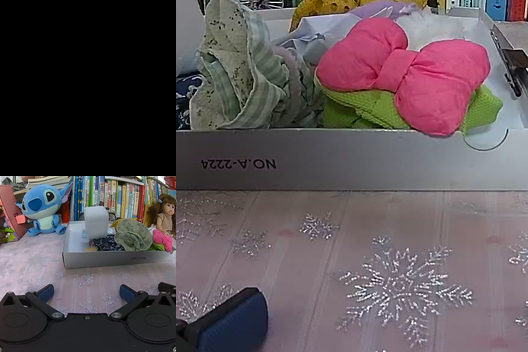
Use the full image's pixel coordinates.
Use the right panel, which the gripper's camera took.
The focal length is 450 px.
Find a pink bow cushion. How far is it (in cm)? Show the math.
Pixel: (404, 71)
Opposite edges: (344, 39), (470, 98)
Apparent span = sqrt((470 - 344)^2 + (98 - 39)^2) = 139 px
True span: about 5.8 cm
Distance = focal length * true span / apparent span = 450 * 5.8 / 139 = 18.8 cm
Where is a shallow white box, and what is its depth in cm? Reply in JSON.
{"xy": [292, 165], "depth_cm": 19.4}
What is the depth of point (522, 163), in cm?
19.9
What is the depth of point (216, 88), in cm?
18.7
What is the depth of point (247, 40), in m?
0.175
